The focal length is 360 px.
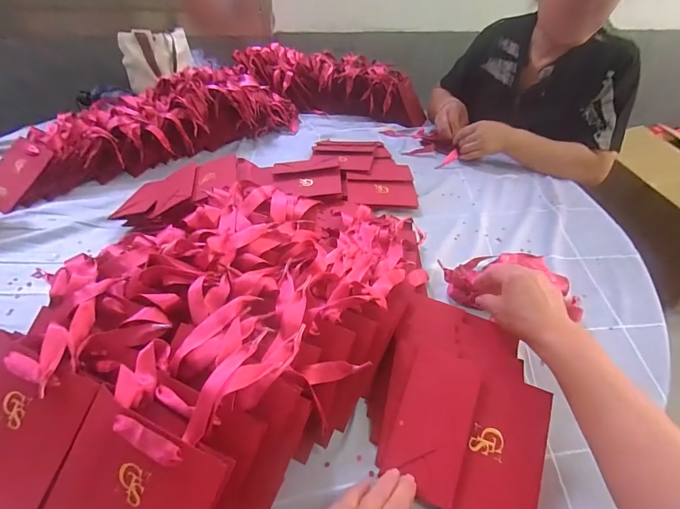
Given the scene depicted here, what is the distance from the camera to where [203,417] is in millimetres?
284

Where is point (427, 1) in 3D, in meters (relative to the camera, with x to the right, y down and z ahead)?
(0.315, -0.917, 1.341)

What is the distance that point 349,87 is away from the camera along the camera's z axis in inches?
43.26

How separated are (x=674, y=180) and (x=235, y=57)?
58.49 inches

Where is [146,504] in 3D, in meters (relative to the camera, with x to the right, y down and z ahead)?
(-0.153, 0.199, 0.274)

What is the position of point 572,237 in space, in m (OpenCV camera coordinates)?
(0.443, -0.031, 0.694)

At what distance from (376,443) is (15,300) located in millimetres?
531

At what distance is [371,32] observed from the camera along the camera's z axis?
1.403 metres

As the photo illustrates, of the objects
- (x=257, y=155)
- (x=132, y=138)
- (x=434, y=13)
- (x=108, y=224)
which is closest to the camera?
(x=108, y=224)

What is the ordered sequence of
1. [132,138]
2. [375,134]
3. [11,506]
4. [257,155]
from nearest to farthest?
1. [11,506]
2. [132,138]
3. [257,155]
4. [375,134]

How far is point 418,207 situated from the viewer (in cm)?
74.2

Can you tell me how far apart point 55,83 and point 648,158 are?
227.1 centimetres

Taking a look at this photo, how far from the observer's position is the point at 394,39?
4.649 ft

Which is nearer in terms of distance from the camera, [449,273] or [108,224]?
[449,273]

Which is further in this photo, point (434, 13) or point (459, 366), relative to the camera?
point (434, 13)

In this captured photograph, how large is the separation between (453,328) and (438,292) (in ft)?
0.402

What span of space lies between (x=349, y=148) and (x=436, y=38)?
88.1 centimetres

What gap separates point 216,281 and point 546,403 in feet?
1.204

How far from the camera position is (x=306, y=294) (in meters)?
0.383

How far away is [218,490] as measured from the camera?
26.6 centimetres

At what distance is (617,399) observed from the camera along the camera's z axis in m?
0.295

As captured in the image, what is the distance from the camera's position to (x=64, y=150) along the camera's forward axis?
69.9 cm

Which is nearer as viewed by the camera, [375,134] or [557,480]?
[557,480]
